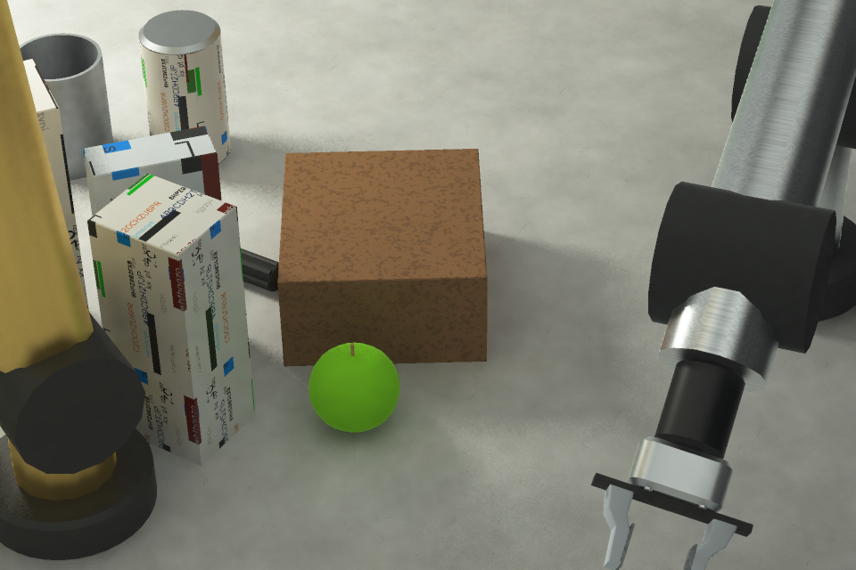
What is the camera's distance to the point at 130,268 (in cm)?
138.2

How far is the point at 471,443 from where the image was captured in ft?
4.842

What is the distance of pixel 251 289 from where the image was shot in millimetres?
1618

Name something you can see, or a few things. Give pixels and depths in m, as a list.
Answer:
- box [383,256]: 1.518 m

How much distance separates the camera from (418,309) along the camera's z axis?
1513 millimetres

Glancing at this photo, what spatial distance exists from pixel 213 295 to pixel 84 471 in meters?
0.144

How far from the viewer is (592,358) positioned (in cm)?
154.7

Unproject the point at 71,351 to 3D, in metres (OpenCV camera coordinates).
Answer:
(-0.223, 0.042, 1.314)

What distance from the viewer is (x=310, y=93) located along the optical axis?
1837 millimetres

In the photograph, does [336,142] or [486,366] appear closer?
[486,366]

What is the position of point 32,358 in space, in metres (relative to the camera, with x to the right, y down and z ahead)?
(-0.247, 0.046, 1.309)

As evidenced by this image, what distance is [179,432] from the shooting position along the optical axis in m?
1.452

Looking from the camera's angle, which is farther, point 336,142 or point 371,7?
point 371,7

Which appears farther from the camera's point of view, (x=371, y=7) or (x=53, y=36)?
(x=371, y=7)

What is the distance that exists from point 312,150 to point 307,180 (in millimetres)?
176

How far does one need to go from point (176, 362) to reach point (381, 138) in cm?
42.9

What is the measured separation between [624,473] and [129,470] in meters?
0.338

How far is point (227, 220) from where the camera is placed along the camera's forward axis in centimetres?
138.5
